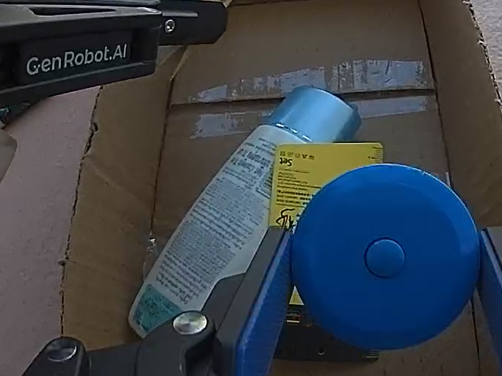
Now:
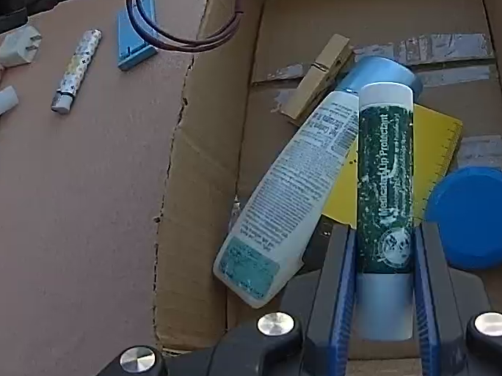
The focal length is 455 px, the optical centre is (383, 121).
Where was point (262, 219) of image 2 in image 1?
[179, 266]
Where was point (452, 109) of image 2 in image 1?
[388, 144]
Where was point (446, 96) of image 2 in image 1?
[382, 129]
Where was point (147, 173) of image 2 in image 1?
[58, 199]
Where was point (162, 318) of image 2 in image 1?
hidden
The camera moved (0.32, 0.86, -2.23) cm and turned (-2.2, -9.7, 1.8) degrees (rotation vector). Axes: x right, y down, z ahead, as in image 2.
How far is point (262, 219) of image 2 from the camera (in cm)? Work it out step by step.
In image 1: (179, 266)
Lens distortion: too large to triangulate
Depth ≈ 20.3 cm
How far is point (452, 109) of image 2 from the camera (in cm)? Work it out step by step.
In image 1: (388, 144)
Lens distortion: small
Corrected for the turn = (388, 144) rotated by (2.2, 9.7, -1.8) degrees = (466, 125)
Parallax in y = 125 − 109 = 16 px
Pixels from centre = 125 − 121 = 4 px
Depth = (focal length × move down − pixels from centre × move ahead) / parallax = (455 × 0.86 − 4 × (-2.23)) / 16 = (391.3 − (-8.92)) / 16 = 400.22 / 16 = 25.0 cm
